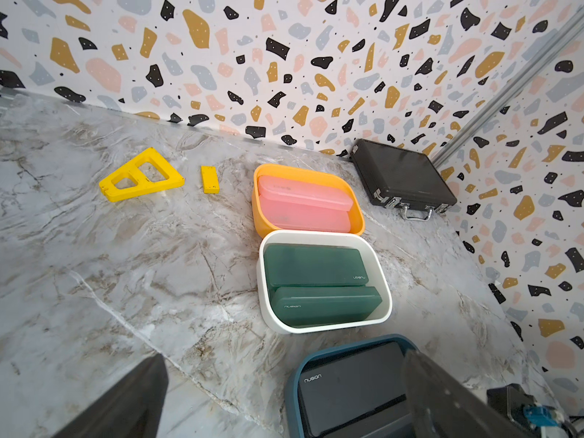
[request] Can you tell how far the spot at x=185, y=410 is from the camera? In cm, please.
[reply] 29.9 cm.
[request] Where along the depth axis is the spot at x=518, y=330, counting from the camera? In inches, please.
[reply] 27.2 in.
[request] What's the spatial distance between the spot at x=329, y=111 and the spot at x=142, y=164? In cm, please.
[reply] 47.7 cm.
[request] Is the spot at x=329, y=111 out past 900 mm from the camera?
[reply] No.
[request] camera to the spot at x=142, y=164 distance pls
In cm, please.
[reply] 47.0 cm.
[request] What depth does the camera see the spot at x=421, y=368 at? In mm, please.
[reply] 83 mm.
